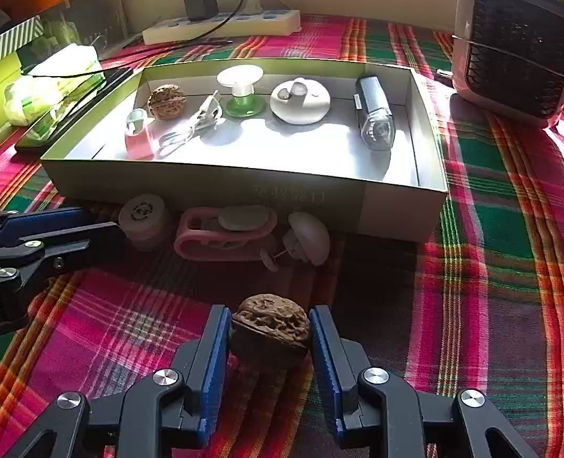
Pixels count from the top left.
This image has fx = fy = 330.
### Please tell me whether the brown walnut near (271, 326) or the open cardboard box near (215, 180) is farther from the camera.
the open cardboard box

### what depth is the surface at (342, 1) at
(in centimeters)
44.9 cm

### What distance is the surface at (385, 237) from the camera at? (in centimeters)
15.5 cm

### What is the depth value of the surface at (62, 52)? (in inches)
12.4 in

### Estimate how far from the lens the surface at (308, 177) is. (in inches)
5.4 in

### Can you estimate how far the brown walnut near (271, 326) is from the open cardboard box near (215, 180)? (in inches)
3.0 in

